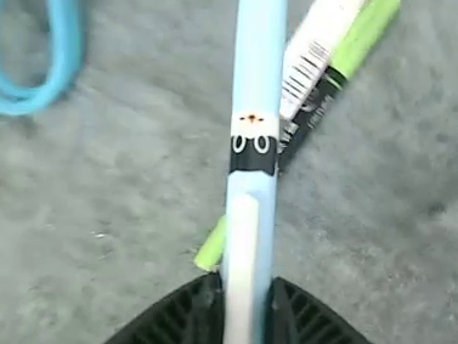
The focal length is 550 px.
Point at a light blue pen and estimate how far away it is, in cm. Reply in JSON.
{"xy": [260, 97], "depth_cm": 13.9}
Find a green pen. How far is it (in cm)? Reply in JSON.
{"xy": [366, 23], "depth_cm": 22.2}
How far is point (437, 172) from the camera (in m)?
0.243
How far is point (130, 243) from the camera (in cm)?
23.6
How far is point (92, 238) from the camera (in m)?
0.234
